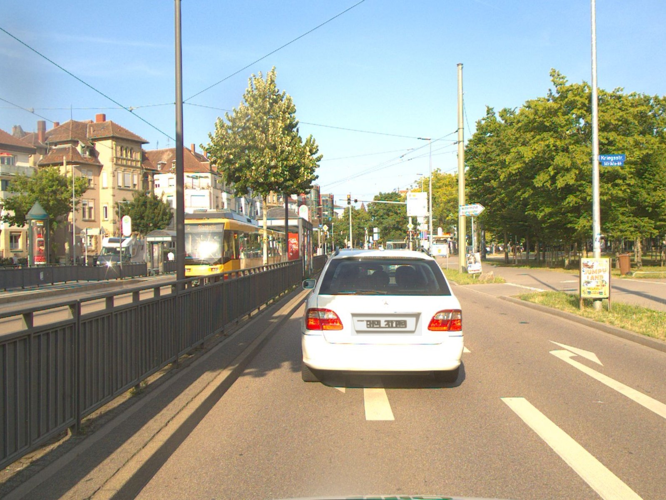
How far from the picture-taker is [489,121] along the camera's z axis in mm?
46720

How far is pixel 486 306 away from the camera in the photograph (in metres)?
17.7

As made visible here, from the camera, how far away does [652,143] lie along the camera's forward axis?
32105 mm

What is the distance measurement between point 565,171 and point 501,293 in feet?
42.3

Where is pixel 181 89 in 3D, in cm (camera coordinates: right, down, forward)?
(-192, -194, 861)

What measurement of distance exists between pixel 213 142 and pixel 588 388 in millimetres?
14230

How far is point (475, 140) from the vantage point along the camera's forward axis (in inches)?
2048

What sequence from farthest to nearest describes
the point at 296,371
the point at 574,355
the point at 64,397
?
the point at 574,355 → the point at 296,371 → the point at 64,397

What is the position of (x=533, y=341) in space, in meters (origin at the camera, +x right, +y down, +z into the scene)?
(3.31, 1.43, 10.95)

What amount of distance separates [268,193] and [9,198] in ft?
177

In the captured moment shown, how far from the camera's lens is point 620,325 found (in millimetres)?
12115

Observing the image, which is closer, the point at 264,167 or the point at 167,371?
the point at 167,371

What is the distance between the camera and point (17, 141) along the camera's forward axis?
77329 millimetres

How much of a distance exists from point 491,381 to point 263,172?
12614 millimetres

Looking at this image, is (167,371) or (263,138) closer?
(167,371)

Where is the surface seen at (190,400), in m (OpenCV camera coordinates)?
(-1.31, 1.32, 6.26)

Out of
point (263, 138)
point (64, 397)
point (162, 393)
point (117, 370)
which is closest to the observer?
point (64, 397)

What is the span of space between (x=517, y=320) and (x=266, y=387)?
8.04 m

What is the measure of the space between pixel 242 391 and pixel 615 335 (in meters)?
7.34

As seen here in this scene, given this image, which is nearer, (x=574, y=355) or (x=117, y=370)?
(x=117, y=370)

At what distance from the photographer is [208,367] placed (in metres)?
8.01

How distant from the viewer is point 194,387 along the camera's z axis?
22.6ft

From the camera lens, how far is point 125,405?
6.05 m
